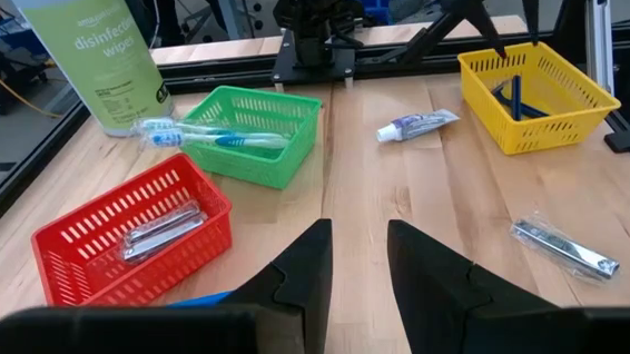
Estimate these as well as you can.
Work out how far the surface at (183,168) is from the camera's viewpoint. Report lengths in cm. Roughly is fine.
That's 39 cm.
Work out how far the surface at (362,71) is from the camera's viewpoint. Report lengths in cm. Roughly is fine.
That's 54 cm.
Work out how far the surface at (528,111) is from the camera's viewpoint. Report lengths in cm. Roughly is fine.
That's 43 cm.
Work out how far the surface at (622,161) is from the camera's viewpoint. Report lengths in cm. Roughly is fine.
That's 36 cm.
